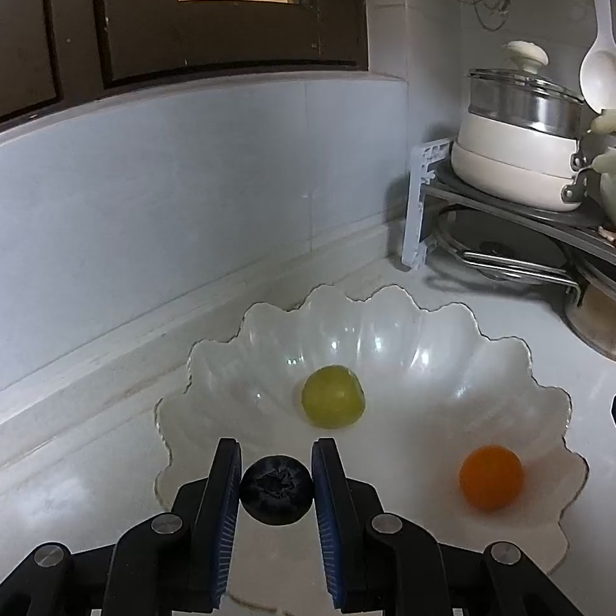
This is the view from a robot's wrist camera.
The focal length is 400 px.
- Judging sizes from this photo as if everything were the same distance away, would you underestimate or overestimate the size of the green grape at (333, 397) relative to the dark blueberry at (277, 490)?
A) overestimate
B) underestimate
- B)
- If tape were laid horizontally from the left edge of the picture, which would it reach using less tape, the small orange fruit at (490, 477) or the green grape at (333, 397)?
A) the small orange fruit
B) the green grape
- B)
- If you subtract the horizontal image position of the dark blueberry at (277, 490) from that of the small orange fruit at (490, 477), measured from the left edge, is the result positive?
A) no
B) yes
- B)
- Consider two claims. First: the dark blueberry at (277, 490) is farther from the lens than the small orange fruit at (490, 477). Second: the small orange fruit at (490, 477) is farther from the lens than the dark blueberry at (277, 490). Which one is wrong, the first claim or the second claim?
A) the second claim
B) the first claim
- B)
